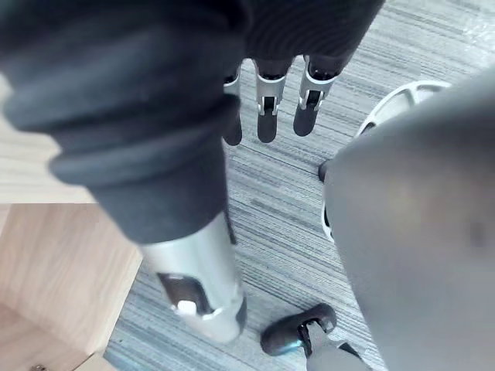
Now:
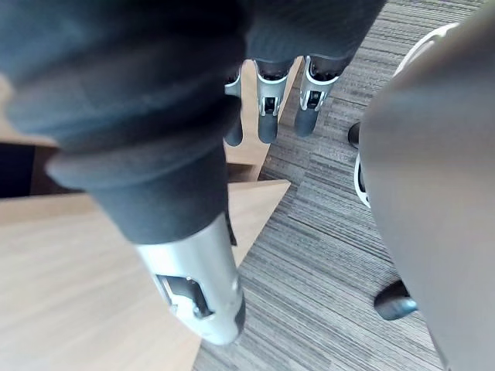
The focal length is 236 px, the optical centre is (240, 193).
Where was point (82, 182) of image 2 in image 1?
on the gripper
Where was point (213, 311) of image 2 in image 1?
on the gripper
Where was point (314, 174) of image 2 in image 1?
hidden
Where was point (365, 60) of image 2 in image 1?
hidden
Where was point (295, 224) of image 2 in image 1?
hidden
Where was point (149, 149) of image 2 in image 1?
on the gripper
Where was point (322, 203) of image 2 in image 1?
hidden
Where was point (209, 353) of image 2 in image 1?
out of view
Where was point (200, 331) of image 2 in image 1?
on the gripper
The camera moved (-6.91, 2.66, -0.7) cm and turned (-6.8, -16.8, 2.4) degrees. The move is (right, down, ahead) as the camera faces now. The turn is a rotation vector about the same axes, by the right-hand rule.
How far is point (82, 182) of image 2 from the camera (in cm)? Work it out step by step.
In image 1: it moves with the camera, so can't triangulate
Depth ≈ 4.7 cm
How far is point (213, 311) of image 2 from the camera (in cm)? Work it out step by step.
In image 1: it moves with the camera, so can't triangulate
Depth ≈ 6.7 cm
